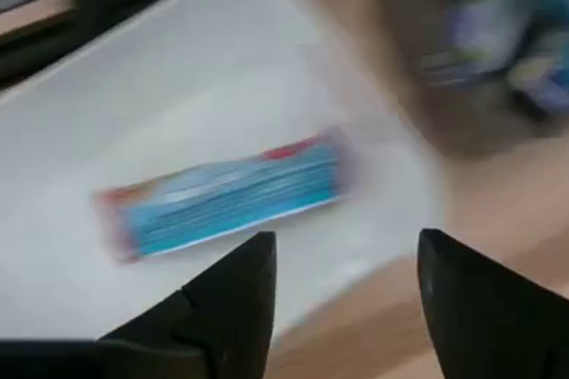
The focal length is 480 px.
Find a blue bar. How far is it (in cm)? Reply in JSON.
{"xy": [225, 193], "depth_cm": 23.8}
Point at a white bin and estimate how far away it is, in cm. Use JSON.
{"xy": [10, 196], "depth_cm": 23.3}
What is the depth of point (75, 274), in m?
0.244
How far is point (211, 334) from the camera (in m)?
0.061
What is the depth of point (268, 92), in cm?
26.7
